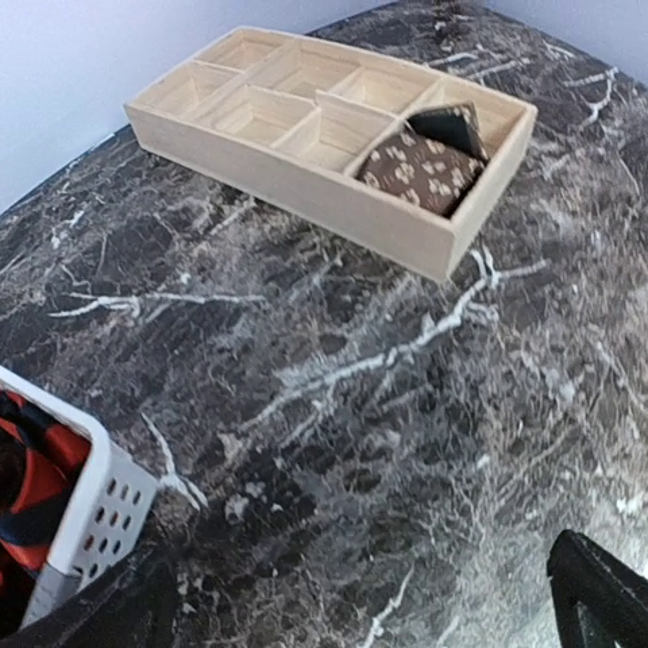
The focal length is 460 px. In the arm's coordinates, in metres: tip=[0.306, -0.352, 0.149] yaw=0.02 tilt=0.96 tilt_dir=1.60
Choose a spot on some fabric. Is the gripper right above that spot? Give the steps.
Fabric: at (6, 462)
Going straight down, the gripper lands at: (367, 574)
Gap right in the image ≈ -0.188 m
Gap up in the image ≈ 0.037 m
Image right, in the arm's axes = (cos(yaw), sin(yaw)) = (cos(0.02), sin(0.02)) = (1.000, 0.020)
Image up, in the arm's axes = (-sin(yaw), cos(yaw)) = (-0.020, 1.000)
Move = gap right × image right + gap up × image up = -0.188 × (1.000, 0.020) + 0.037 × (-0.020, 1.000) = (-0.189, 0.033) m
Target = tip + move = (0.306, -0.352) + (-0.189, 0.033) = (0.117, -0.319) m
Length of the move = √((-0.189)² + 0.033²) = 0.192 m
Lined up (within 0.02 m)? 0.192 ≥ 0.02, so no
